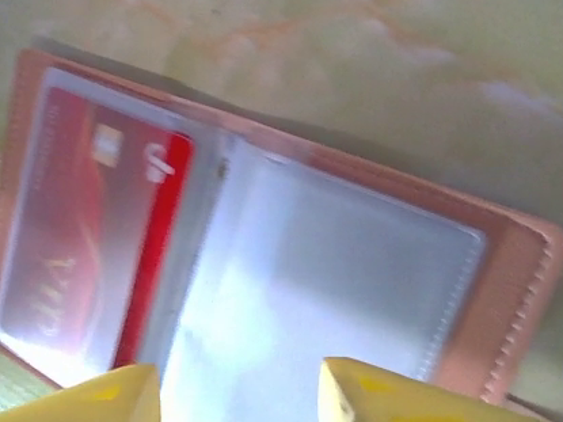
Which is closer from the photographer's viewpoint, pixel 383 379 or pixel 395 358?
pixel 383 379

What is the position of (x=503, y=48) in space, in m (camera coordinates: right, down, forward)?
(0.048, -0.036, 0.118)

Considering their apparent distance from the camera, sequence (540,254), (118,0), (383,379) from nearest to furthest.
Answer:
1. (383,379)
2. (540,254)
3. (118,0)

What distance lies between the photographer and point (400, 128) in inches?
5.03

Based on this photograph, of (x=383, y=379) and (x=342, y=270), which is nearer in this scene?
(x=383, y=379)

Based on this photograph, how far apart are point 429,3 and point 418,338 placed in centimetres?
7.7

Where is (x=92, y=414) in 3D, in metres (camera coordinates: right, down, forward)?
(-0.026, 0.028, 0.072)

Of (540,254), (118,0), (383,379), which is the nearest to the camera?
(383,379)

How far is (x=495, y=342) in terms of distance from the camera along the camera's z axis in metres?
0.125

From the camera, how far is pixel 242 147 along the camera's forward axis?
136 millimetres

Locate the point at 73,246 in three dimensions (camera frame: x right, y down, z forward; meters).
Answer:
(-0.066, 0.011, 0.164)

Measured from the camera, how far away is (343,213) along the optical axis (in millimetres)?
129

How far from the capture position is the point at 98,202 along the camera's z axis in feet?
0.512

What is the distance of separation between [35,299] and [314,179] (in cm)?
10.9

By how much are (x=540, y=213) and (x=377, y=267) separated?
0.037 m

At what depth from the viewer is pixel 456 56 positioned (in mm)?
121

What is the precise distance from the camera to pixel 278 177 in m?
0.133

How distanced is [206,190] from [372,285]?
0.159 ft

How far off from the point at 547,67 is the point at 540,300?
0.050m

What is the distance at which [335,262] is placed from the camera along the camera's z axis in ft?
0.431

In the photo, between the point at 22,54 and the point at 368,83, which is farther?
the point at 22,54

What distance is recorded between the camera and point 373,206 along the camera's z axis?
12.7 centimetres
